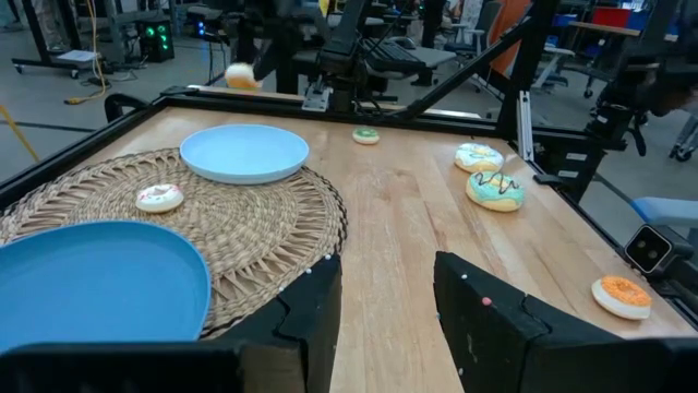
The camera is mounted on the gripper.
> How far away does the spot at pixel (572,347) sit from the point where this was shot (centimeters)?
4.9
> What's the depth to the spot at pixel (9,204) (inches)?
15.4
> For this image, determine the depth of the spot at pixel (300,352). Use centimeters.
5.7
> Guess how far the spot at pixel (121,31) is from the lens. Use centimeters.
357.2
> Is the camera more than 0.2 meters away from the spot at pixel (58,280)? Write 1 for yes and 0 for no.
1
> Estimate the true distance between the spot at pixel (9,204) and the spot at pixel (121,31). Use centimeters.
412.5
